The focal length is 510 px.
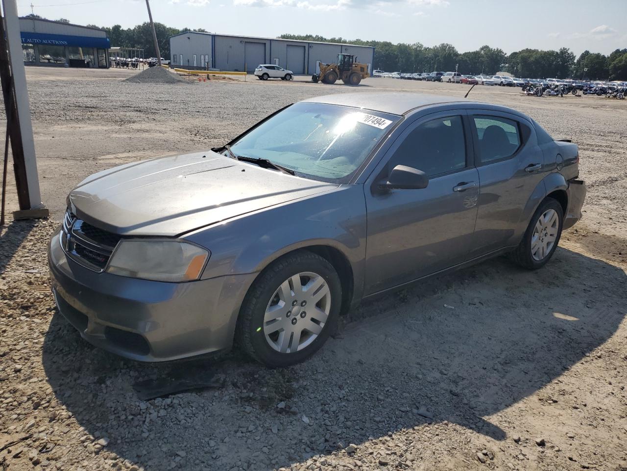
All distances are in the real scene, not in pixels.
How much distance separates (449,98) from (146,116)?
13357mm

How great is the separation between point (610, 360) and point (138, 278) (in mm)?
3308

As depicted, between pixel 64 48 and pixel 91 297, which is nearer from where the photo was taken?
pixel 91 297

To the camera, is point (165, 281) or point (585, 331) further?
point (585, 331)

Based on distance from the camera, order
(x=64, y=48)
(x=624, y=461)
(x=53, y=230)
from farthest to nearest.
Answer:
1. (x=64, y=48)
2. (x=53, y=230)
3. (x=624, y=461)

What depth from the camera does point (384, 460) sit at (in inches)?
101

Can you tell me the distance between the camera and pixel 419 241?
3.83 metres

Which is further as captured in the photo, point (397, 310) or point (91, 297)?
point (397, 310)

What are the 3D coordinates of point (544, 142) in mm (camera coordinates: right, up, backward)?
(2307, 927, -5047)

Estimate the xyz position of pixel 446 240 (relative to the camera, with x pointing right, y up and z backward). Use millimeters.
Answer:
(1063, -41, -4055)

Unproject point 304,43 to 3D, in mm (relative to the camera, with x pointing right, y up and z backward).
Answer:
(-1361, 28793, -75875)

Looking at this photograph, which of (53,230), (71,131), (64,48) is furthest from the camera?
(64,48)

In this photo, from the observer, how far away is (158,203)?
121 inches

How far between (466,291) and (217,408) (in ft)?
8.96

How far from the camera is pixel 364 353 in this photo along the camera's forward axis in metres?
3.54

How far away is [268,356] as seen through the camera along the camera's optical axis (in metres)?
3.11

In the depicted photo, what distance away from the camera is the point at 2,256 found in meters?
4.71

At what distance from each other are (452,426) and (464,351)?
91 cm

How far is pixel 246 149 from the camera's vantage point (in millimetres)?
4207

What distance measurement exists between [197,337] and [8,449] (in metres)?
1.04

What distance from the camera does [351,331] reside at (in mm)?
3850

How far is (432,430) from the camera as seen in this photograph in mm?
2832

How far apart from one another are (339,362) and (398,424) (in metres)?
0.67
